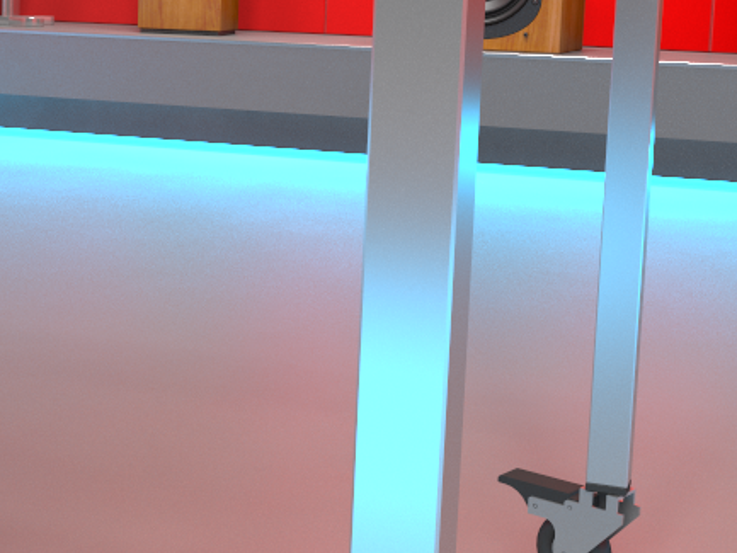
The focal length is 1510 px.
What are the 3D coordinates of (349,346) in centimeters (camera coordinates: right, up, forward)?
(-2, -7, 159)

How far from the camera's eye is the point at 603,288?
3.03ft

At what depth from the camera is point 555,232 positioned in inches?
95.6

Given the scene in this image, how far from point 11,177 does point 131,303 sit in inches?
44.0

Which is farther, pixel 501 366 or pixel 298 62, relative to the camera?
pixel 298 62

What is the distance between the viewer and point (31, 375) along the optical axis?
1404 mm

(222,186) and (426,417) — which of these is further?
(222,186)

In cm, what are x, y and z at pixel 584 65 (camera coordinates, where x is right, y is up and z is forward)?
(44, 43, 308)

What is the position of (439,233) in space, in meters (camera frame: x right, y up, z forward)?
(0.02, 0.01, 0.40)

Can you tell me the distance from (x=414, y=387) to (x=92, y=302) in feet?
4.48

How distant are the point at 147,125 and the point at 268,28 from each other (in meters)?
0.64

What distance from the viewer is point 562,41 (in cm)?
329

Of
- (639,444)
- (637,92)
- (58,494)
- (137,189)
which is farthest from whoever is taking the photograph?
(137,189)

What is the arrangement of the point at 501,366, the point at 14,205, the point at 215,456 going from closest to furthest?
the point at 215,456
the point at 501,366
the point at 14,205

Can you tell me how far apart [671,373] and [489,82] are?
1668 mm

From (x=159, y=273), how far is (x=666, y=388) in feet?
2.34

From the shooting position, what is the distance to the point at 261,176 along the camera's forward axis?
9.72 feet

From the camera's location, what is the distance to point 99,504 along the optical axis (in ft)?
3.53

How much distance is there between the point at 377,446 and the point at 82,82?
3.09 meters

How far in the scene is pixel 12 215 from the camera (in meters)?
2.33

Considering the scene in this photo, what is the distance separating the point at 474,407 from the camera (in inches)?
54.4

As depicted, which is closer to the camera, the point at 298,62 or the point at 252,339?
the point at 252,339

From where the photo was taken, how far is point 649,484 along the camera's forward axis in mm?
1197
